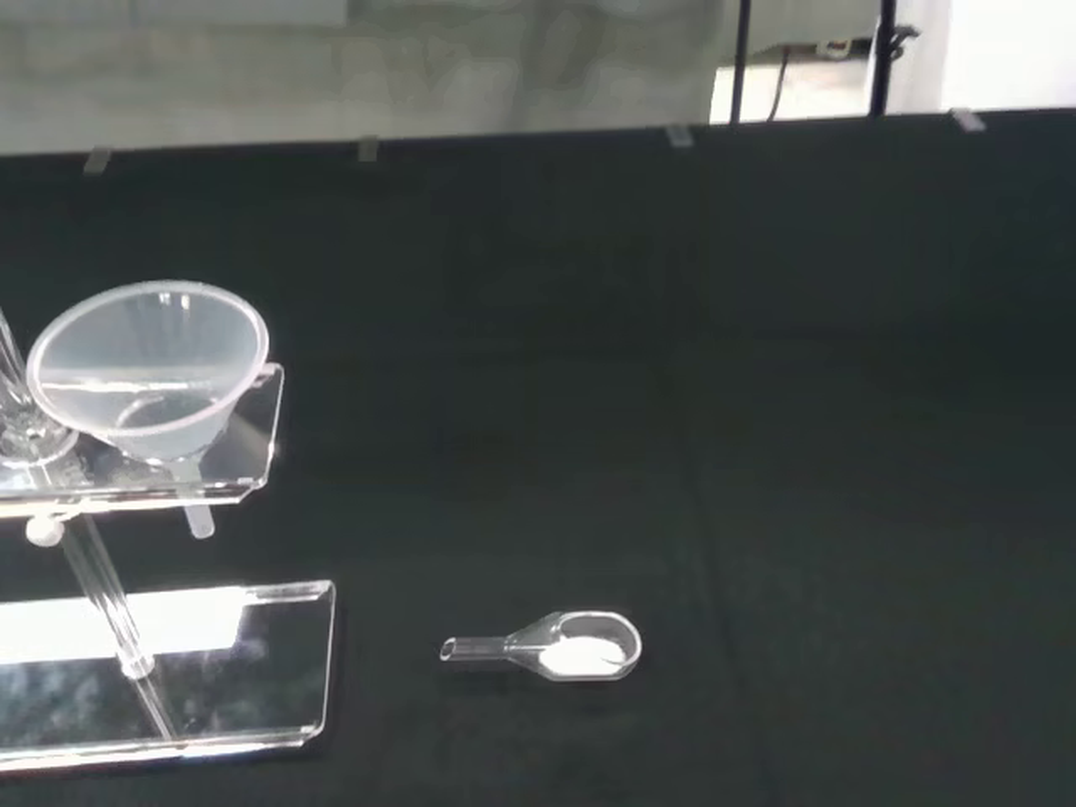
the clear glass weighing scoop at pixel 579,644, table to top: 1 in
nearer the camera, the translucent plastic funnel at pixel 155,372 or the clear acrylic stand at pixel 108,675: The translucent plastic funnel
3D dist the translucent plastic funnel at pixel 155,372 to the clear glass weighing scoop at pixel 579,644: 10 in
